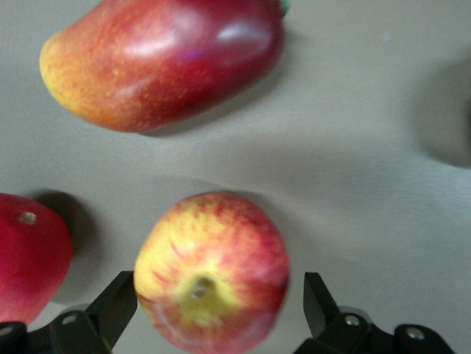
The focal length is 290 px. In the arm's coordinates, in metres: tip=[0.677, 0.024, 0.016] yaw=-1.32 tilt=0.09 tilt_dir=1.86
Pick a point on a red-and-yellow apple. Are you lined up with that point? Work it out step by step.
Red-and-yellow apple: pixel (213, 279)
Spot straight below the gripper: (219, 288)
Error right in the image ~ 0.005 m (measured parallel to the ground, though from here the point appears left of the landing spot)
Error up in the image ~ 0.025 m
Image right, in the arm's axes = (cos(yaw), sin(yaw)) = (cos(-1.32), sin(-1.32)) = (0.248, -0.969)
Image up, in the arm's axes = (-sin(yaw), cos(yaw)) = (0.969, 0.248)
Move = error right * image right + error up * image up = 0.005 * (0.248, -0.969) + 0.025 * (0.969, 0.248) = (0.025, 0.001) m
New position = tip + move = (0.677, 0.024) + (0.025, 0.001) = (0.702, 0.025) m
Distance to move = sqrt(0.025**2 + 0.001**2) = 0.025 m
Lined up (within 0.02 m)? 0.025 >= 0.02, so no
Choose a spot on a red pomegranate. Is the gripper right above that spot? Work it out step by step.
Red pomegranate: pixel (30, 257)
Spot straight below the gripper: (219, 288)
Error right in the image ~ -0.090 m
Error up in the image ~ 0.028 m
Image right, in the arm's axes = (cos(yaw), sin(yaw)) = (cos(-1.32), sin(-1.32)) = (0.248, -0.969)
Image up, in the arm's axes = (-sin(yaw), cos(yaw)) = (0.969, 0.248)
Move = error right * image right + error up * image up = -0.090 * (0.248, -0.969) + 0.028 * (0.969, 0.248) = (0.005, 0.094) m
New position = tip + move = (0.677, 0.024) + (0.005, 0.094) = (0.682, 0.118) m
Distance to move = sqrt(0.005**2 + 0.094**2) = 0.094 m
Lined up (within 0.02 m)? 0.094 >= 0.02, so no
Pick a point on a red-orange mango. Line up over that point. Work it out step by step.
Red-orange mango: pixel (162, 60)
Spot straight below the gripper: (219, 288)
Error right in the image ~ -0.016 m
Error up in the image ~ 0.117 m
Image right, in the arm's axes = (cos(yaw), sin(yaw)) = (cos(-1.32), sin(-1.32)) = (0.248, -0.969)
Image up, in the arm's axes = (-sin(yaw), cos(yaw)) = (0.969, 0.248)
Move = error right * image right + error up * image up = -0.016 * (0.248, -0.969) + 0.117 * (0.969, 0.248) = (0.109, 0.045) m
New position = tip + move = (0.677, 0.024) + (0.109, 0.045) = (0.786, 0.069) m
Distance to move = sqrt(0.109**2 + 0.045**2) = 0.118 m
Lined up to begin with (within 0.02 m)? 0.118 >= 0.02, so no
